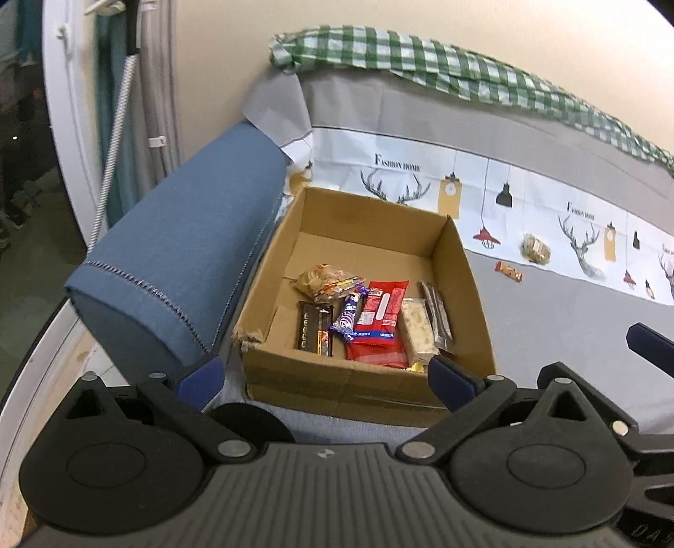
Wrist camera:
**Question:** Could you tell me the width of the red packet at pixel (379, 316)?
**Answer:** That'd be about 4.9 centimeters.

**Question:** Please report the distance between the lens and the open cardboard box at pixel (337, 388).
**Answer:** Approximately 30.0 centimeters.

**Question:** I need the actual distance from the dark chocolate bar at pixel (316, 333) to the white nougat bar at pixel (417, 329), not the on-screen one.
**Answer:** Somewhere around 13.2 centimeters.

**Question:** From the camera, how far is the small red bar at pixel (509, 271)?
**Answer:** About 58.9 centimeters from the camera.

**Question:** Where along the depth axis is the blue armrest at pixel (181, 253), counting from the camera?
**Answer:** The depth is 32.8 centimeters.

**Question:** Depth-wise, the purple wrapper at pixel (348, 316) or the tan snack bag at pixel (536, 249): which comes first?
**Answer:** The purple wrapper is in front.

